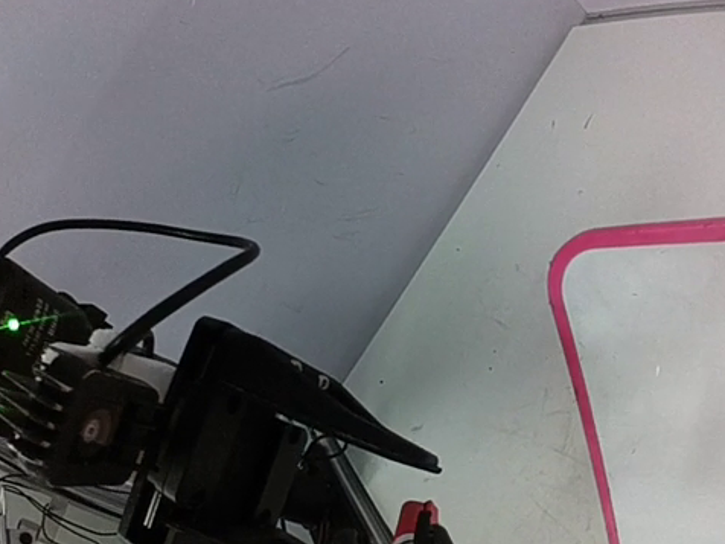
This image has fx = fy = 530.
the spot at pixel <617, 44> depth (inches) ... 23.6
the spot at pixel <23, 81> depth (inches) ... 20.3
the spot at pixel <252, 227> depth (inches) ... 26.3
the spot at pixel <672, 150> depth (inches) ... 17.7
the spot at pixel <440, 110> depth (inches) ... 27.9
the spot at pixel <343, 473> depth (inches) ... 24.2
